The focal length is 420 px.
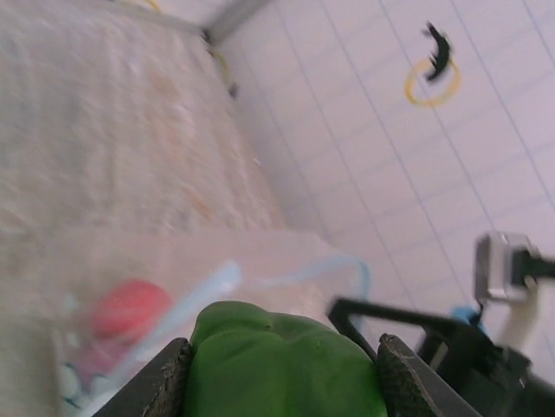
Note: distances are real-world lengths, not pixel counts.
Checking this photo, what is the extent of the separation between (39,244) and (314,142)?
48.7 centimetres

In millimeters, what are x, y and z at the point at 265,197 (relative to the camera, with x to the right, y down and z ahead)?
(-20, -17, 692)

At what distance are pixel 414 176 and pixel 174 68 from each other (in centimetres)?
41.2

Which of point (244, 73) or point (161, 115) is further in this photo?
point (244, 73)

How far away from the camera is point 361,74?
68.1 cm

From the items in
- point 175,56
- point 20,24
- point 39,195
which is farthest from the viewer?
point 175,56

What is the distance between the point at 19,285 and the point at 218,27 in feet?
1.960

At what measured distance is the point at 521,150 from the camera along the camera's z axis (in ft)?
1.916

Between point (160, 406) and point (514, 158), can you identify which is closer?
point (160, 406)

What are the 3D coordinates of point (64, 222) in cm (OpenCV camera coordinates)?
(-20.9, 1.3, 40.4)

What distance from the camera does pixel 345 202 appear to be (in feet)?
2.398

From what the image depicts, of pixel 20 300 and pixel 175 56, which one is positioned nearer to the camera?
pixel 20 300

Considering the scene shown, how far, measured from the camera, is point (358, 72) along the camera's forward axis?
2.242ft

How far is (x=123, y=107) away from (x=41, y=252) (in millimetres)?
225

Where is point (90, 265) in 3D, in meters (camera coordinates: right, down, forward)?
(-0.184, 0.056, 0.407)

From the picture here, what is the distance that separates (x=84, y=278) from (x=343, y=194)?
0.459 metres

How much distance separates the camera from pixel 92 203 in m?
0.437

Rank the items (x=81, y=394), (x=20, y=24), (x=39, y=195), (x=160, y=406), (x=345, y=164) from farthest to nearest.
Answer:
1. (x=345, y=164)
2. (x=20, y=24)
3. (x=39, y=195)
4. (x=81, y=394)
5. (x=160, y=406)

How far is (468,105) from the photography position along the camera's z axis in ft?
2.000

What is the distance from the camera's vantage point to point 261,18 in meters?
0.758

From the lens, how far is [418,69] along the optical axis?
0.636 meters

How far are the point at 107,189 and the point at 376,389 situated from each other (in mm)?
427

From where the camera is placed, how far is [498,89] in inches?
23.11
